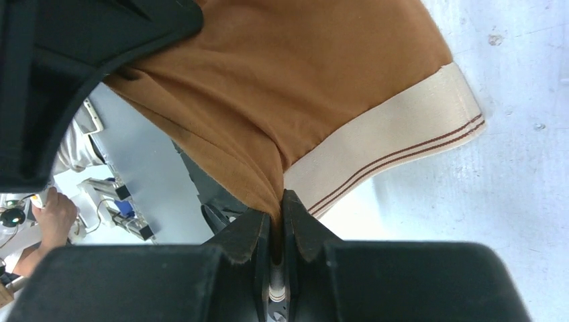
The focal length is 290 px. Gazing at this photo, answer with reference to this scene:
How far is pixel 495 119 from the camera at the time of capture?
13.7 centimetres

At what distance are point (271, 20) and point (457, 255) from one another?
13.9 centimetres

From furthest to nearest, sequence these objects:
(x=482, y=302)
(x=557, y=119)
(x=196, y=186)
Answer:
1. (x=196, y=186)
2. (x=557, y=119)
3. (x=482, y=302)

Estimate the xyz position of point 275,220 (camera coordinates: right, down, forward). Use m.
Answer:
(-0.003, 0.023, 0.113)

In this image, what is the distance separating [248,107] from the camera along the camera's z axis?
0.444 feet

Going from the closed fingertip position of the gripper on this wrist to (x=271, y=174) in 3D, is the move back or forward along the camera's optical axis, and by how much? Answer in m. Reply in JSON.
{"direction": "back", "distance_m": 0.020}

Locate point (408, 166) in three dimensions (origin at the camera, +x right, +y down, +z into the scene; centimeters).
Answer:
(7.8, 0.4, 17.9)

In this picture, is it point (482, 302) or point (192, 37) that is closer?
point (482, 302)

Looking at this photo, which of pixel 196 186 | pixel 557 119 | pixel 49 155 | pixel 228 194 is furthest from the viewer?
pixel 196 186

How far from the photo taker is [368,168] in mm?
178

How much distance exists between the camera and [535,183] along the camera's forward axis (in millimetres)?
139

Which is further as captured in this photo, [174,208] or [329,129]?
[174,208]

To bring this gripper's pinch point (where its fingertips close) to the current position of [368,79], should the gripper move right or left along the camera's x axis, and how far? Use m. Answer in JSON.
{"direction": "right", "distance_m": 0.047}

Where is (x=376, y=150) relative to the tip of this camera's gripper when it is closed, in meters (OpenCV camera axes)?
(0.058, -0.024, 0.022)

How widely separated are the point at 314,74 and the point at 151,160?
41.3 centimetres

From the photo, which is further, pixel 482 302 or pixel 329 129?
pixel 329 129

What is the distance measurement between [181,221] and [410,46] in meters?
0.500

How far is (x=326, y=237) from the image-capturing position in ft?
0.280

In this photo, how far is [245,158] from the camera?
0.123m

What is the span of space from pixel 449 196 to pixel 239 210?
248mm

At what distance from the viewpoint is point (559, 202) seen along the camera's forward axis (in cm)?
13.6

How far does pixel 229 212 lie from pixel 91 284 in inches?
13.68

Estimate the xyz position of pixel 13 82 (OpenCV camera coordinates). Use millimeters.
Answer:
(-66, -19, 70)

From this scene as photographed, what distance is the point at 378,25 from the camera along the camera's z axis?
13.5 cm

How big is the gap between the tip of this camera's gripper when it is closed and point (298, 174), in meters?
0.022

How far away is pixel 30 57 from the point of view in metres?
0.073
